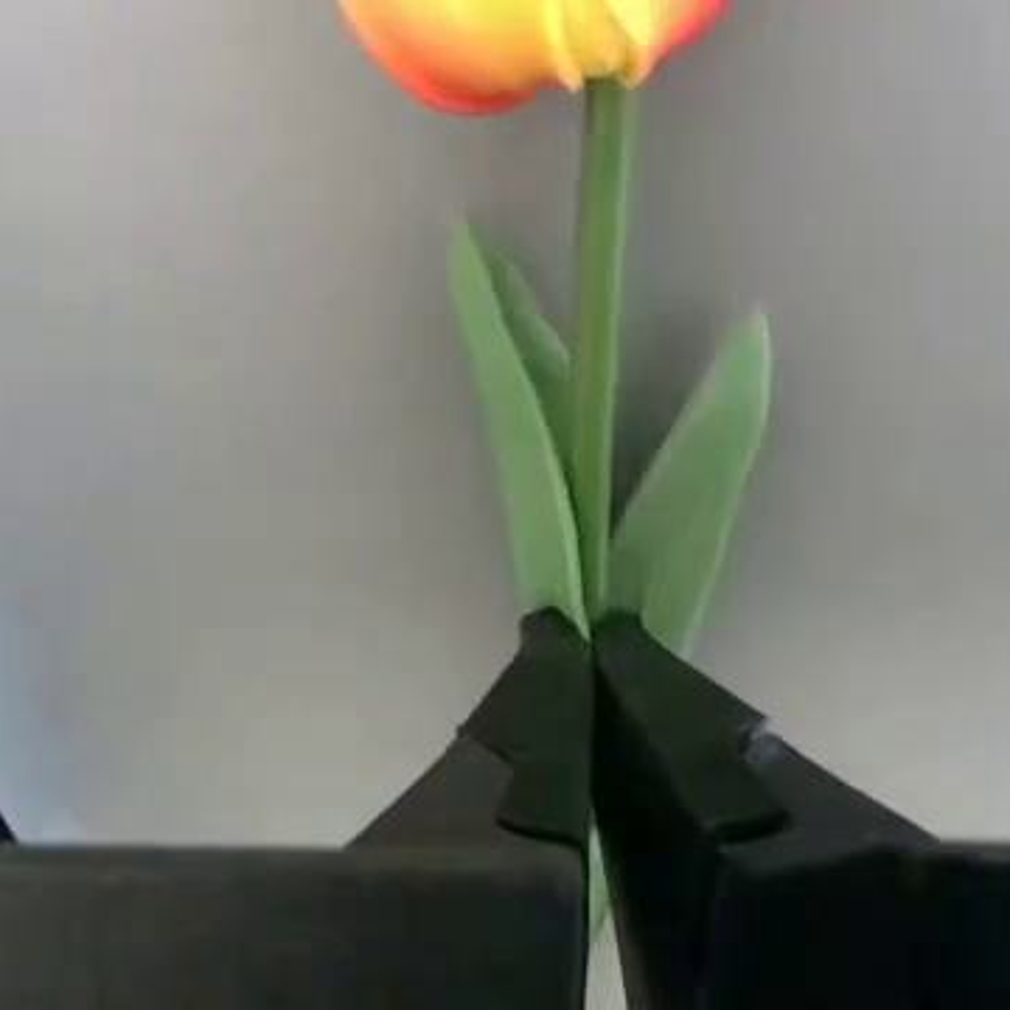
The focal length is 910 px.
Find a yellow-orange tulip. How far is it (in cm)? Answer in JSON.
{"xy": [475, 54], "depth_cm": 7.2}
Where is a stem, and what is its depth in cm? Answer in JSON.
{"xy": [613, 102], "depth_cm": 7.6}
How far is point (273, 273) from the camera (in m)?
0.084
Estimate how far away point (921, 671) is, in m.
0.112
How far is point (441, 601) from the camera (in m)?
0.102
